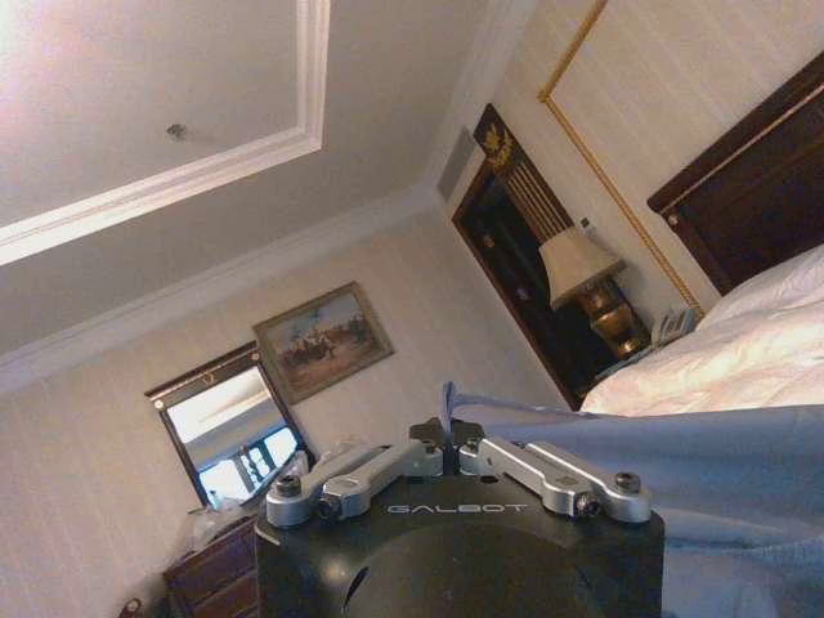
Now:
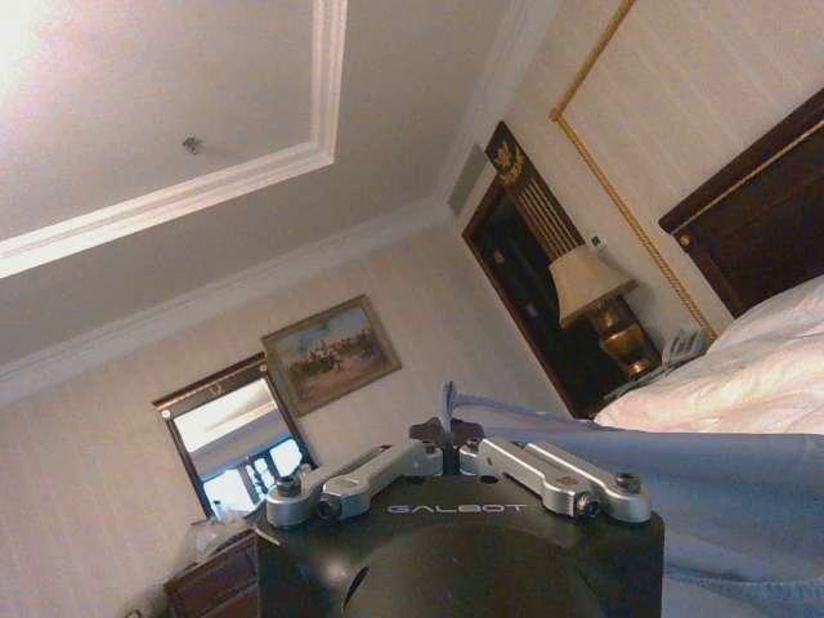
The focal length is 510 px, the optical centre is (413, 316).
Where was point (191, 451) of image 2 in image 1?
[185, 441]
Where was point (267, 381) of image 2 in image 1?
[259, 370]
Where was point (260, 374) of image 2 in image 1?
[253, 362]
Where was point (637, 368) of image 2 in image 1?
[628, 348]
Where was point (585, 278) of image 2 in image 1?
[575, 260]
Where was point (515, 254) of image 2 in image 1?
[505, 238]
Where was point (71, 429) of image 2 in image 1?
[63, 422]
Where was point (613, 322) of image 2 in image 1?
[603, 303]
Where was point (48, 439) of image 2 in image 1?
[40, 433]
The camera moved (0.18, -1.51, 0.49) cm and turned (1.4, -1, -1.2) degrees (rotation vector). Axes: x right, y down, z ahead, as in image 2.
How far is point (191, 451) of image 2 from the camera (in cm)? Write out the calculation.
Same point in image 1: (185, 441)
Lens distortion: small
Without the rotation = (185, 441) rotated by (-1.4, 1, 1.2) degrees = (192, 449)
Shift in y = 449 − 451 = -2 px, too small to triangulate
Depth ≈ 320.5 cm
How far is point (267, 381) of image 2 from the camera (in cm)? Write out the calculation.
Same point in image 1: (259, 370)
Lens distortion: small
Without the rotation = (259, 370) rotated by (-1.4, 1, 1.2) degrees = (267, 379)
Shift in y = 379 − 381 = -2 px, too small to triangulate
Depth ≈ 345.0 cm
